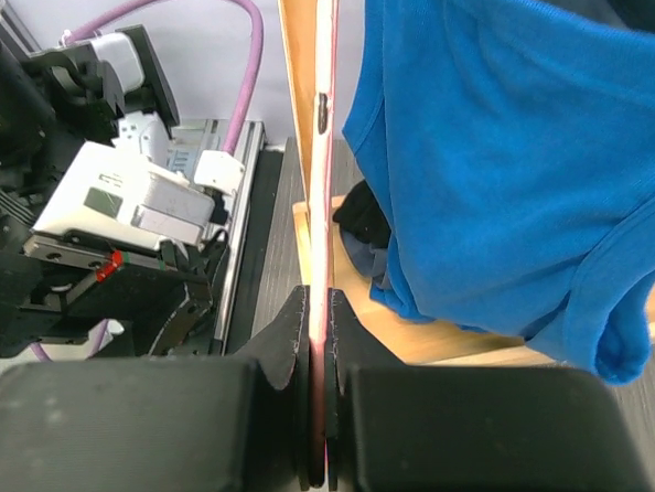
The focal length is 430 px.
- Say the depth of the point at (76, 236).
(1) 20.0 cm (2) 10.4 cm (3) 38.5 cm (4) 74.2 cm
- 1
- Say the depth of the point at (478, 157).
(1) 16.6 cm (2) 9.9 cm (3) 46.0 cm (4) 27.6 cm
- 4
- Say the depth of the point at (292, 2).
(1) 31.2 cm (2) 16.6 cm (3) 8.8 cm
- 2
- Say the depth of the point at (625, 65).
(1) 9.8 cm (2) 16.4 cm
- 2
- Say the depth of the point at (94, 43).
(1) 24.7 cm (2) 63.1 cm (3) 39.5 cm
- 3
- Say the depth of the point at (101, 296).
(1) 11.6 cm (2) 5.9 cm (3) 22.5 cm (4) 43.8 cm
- 3
